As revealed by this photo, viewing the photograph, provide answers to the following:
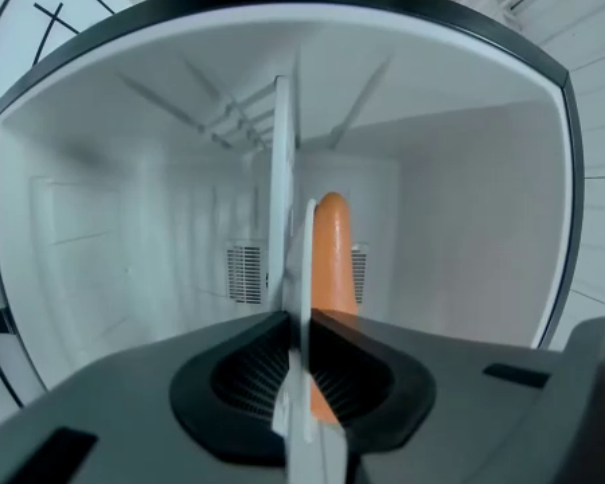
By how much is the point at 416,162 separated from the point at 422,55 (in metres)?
0.167

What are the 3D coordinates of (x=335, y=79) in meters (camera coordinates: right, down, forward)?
(0.018, -0.082, 0.084)

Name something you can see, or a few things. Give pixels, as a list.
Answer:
- orange food (332,254)
- plate (307,261)

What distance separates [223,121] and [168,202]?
176 mm

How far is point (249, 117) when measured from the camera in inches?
5.19

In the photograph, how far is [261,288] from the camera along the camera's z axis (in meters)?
0.276

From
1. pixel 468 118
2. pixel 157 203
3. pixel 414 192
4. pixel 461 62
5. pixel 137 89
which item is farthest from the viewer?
pixel 157 203

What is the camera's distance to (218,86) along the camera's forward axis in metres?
0.089

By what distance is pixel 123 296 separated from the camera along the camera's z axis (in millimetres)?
247

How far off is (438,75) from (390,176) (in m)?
0.182

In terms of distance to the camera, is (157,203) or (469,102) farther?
(157,203)

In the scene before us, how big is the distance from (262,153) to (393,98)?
0.175 meters

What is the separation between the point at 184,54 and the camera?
5.9 cm

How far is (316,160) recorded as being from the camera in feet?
0.787

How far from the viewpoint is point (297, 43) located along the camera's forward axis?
59mm

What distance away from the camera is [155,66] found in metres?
0.063

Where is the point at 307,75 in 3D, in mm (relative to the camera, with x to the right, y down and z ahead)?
(3, -83, 81)

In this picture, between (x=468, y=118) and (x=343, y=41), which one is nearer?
(x=343, y=41)
